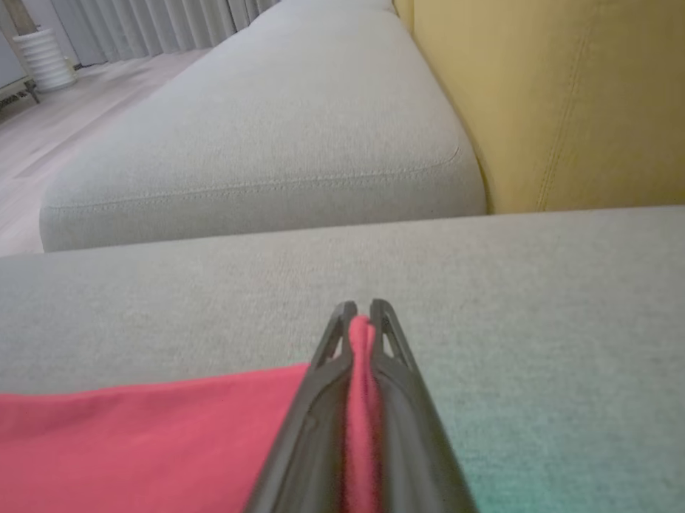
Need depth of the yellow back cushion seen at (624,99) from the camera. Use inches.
11 inches
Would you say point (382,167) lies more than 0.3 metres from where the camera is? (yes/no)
yes
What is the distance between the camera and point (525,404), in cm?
13 centimetres
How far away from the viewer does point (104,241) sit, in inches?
17 inches
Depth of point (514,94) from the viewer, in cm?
36 centimetres
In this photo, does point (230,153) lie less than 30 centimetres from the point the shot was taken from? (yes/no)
no
